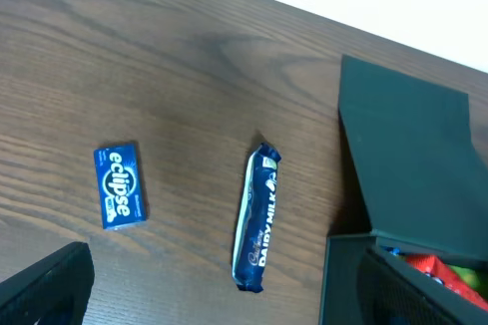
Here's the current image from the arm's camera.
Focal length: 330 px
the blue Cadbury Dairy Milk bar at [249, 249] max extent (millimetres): 148
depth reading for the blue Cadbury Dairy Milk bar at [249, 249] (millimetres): 314
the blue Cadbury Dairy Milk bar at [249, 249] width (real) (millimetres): 35
